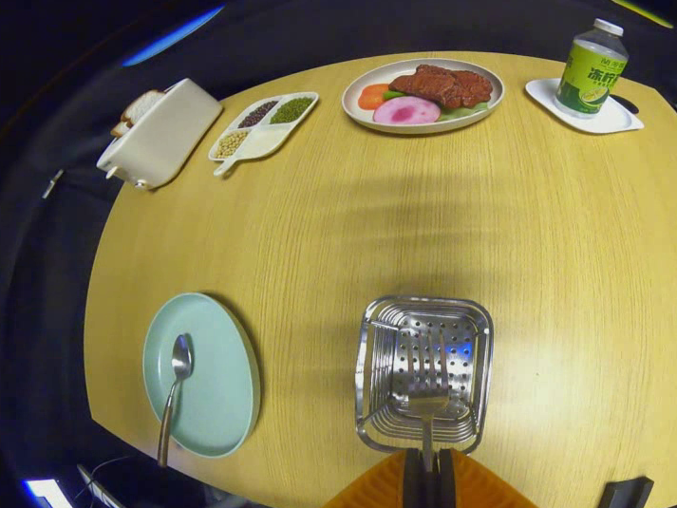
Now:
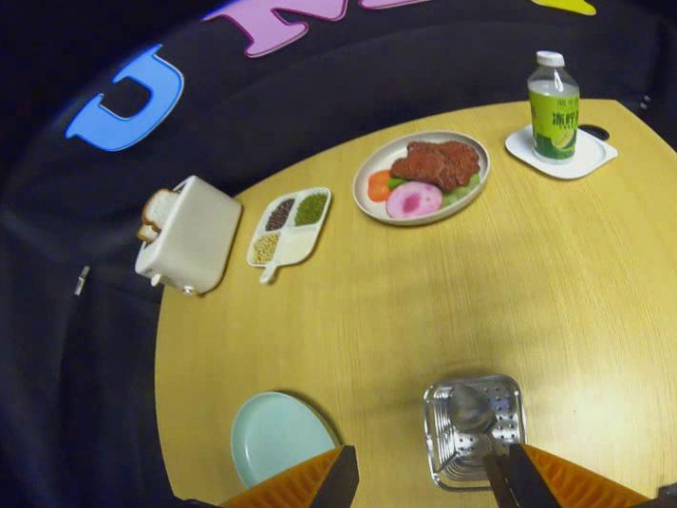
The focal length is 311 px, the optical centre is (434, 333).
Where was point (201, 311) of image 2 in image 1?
[148, 206]
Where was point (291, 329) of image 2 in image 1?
[229, 229]
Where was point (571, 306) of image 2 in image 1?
[557, 251]
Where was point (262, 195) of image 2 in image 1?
[248, 98]
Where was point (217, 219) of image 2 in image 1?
[194, 117]
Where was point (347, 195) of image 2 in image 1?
[336, 100]
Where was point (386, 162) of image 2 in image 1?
[389, 77]
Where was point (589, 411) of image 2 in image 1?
[551, 374]
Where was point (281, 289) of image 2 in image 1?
[234, 183]
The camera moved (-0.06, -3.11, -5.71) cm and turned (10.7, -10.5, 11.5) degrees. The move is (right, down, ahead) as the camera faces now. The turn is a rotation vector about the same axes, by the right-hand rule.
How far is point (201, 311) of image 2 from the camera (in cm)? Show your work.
Match in image 1: (148, 206)
Lens distortion: too large to triangulate
Estimated depth ≈ 50.8 cm
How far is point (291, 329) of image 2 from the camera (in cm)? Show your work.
Match in image 1: (229, 229)
Lens distortion: too large to triangulate
Estimated depth ≈ 42.1 cm
